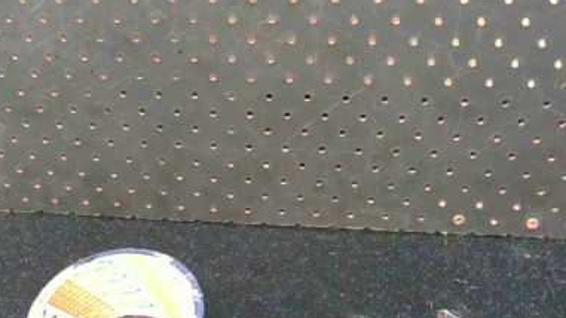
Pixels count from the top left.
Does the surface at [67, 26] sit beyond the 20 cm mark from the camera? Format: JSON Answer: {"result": true}
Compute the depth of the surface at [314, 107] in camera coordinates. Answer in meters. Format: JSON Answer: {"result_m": 0.341}
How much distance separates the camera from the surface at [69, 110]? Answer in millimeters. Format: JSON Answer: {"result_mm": 339}
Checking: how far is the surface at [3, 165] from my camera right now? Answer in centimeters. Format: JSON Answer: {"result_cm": 35.7}
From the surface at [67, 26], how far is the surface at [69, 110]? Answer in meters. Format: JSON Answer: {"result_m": 0.061}
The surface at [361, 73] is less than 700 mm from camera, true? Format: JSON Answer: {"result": true}
